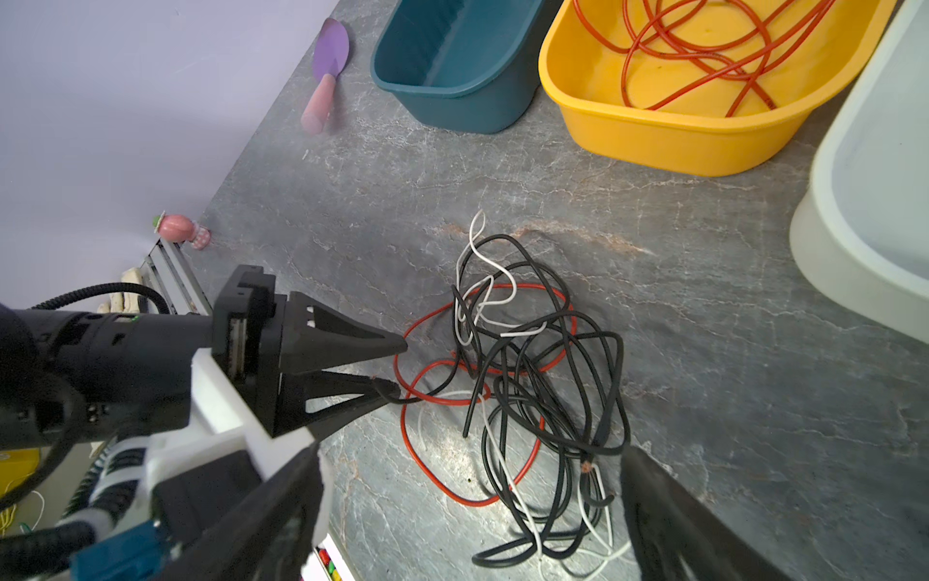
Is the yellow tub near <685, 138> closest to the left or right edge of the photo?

right

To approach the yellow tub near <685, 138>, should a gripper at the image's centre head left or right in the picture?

right

